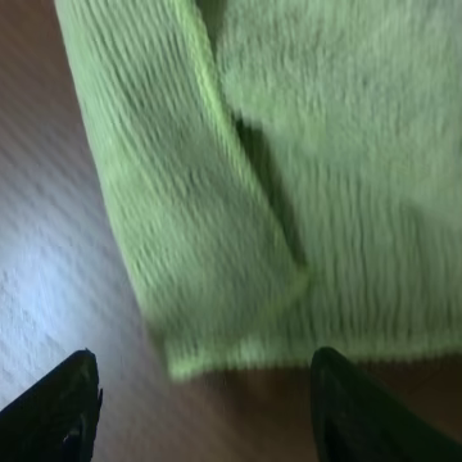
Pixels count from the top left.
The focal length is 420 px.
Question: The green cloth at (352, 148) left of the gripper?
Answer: No.

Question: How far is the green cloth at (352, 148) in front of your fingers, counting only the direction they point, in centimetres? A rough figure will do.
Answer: 4

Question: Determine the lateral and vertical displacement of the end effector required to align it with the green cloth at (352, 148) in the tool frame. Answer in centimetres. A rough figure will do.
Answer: right: 4, up: 5

